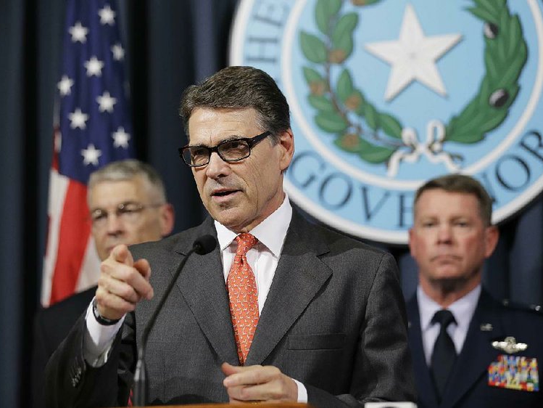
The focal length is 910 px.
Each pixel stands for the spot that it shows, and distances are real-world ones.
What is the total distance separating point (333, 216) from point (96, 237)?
107 centimetres

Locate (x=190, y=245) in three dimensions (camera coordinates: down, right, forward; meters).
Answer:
(0.11, -0.22, 2.43)

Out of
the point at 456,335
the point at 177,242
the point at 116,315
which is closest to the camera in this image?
the point at 116,315

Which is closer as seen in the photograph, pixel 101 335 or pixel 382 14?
pixel 101 335

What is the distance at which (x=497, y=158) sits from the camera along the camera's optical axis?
13.4 ft

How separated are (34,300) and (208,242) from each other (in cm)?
257

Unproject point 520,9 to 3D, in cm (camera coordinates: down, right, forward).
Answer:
(-89, 113, 414)

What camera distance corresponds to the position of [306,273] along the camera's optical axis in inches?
92.7

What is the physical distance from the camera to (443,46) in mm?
4211

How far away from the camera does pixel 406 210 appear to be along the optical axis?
4109 millimetres

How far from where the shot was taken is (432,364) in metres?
3.69

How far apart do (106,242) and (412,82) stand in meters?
1.57

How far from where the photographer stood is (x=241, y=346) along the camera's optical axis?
2.27 m

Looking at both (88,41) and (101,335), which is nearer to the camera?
(101,335)

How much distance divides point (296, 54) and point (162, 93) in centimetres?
67

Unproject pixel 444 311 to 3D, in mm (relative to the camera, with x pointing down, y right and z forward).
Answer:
(444, 719, 3769)

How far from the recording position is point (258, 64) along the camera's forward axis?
14.0 ft

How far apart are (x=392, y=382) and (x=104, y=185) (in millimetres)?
2177

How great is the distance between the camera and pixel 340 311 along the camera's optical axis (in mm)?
2297

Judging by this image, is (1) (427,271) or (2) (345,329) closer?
(2) (345,329)

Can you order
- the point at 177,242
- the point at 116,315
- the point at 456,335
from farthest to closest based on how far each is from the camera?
the point at 456,335 → the point at 177,242 → the point at 116,315

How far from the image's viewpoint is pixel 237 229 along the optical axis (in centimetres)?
245

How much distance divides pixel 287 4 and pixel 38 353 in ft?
6.42
